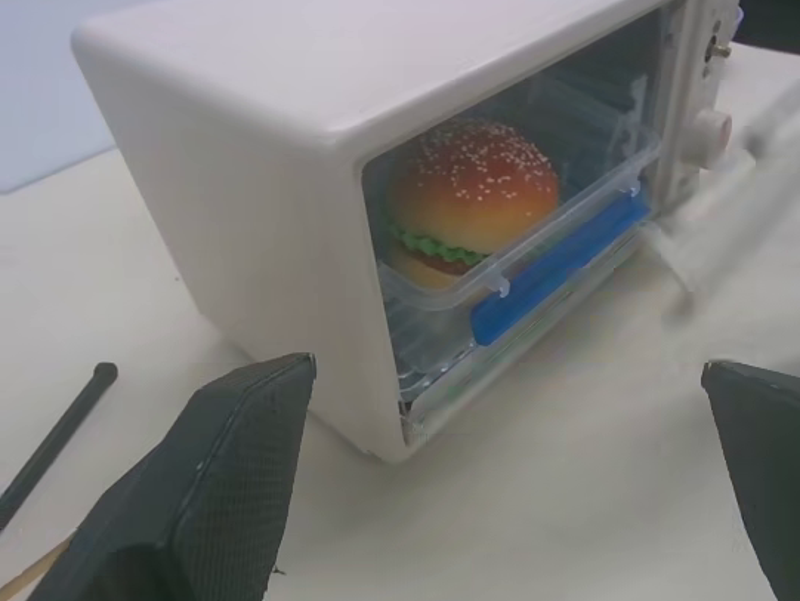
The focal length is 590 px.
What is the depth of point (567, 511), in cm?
27.2
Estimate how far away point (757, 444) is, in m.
0.085
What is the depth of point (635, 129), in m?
0.321
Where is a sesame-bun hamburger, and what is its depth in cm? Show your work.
Location: (473, 184)
Endpoints: (394, 238), (532, 143)
Apparent span = √((532 − 394)² + (238 − 143)²) = 168 px
Real span ≈ 8.2 cm
Distance from the camera = focal length × real span ÷ apparent span = 590 × 8.2 ÷ 168 = 28.8 cm
